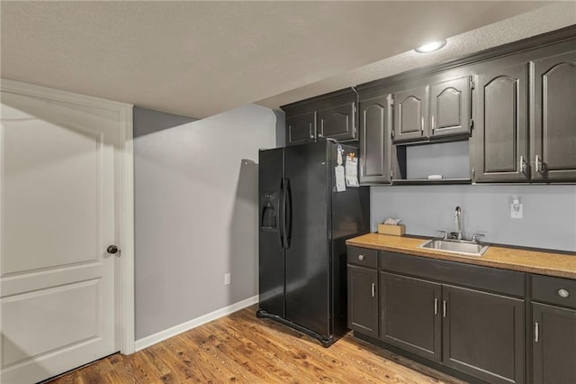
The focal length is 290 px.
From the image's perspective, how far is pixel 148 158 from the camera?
8.37ft

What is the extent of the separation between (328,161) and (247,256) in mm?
1590

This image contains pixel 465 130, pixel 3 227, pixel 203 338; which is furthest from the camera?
pixel 203 338

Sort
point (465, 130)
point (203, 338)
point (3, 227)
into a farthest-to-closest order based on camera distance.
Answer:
point (203, 338) → point (465, 130) → point (3, 227)

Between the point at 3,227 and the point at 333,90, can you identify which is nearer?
the point at 3,227

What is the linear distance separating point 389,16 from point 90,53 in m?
1.51

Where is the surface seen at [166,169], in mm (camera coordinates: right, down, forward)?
(-1138, -206, 2666)

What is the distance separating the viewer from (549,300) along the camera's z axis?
1.72m

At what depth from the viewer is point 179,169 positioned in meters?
2.76

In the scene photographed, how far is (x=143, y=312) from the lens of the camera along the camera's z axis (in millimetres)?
2529

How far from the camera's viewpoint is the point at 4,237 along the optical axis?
189cm

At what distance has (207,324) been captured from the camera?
295 cm

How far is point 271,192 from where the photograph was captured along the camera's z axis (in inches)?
118

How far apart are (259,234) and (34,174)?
1.94 meters

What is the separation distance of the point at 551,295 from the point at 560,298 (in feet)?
0.13

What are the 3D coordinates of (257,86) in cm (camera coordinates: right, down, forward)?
(-21, -74, 201)

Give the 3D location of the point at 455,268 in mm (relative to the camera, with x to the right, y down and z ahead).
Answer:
(1204, 545, 2049)

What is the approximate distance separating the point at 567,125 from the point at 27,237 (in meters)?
3.71

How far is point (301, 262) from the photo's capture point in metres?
2.74

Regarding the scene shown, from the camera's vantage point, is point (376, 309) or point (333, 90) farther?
point (333, 90)

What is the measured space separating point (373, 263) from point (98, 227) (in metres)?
2.29

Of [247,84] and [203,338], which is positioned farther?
[203,338]

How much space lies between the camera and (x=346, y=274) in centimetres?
272
